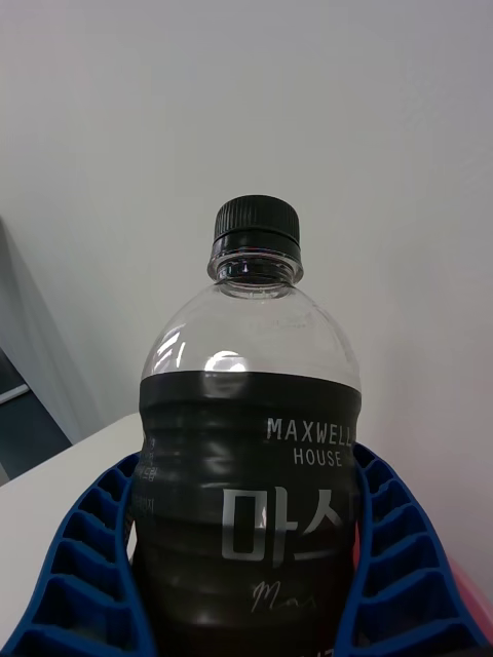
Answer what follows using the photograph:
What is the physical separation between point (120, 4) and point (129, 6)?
0.65 inches

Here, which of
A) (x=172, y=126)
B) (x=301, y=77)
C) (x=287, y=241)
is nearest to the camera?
(x=287, y=241)

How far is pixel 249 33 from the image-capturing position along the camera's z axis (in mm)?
270

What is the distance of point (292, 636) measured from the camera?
8.7 cm

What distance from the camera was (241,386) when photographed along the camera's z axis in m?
0.094

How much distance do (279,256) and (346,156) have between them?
164 mm

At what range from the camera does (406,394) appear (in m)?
0.291

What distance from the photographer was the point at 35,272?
1038 mm

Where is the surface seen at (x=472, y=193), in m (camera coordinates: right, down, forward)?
(0.119, -0.071, 0.206)

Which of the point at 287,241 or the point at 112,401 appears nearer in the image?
the point at 287,241

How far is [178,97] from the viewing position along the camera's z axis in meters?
0.349

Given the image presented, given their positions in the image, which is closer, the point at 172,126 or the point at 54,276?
the point at 172,126

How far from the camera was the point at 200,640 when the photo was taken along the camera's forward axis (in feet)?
0.279

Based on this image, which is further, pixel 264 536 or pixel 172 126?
pixel 172 126

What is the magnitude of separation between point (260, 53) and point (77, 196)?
43.2 cm

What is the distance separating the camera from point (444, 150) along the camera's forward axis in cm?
20.8

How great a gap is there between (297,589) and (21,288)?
1.403m

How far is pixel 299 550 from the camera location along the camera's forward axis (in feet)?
0.294

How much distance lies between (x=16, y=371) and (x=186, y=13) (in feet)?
9.124

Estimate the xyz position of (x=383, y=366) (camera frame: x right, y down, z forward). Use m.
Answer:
(0.104, 0.026, 0.297)

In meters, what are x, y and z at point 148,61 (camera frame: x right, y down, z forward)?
(-0.085, -0.246, 0.362)

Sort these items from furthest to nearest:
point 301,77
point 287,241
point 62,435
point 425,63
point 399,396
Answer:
point 62,435 → point 399,396 → point 301,77 → point 425,63 → point 287,241

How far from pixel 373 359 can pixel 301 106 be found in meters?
0.183
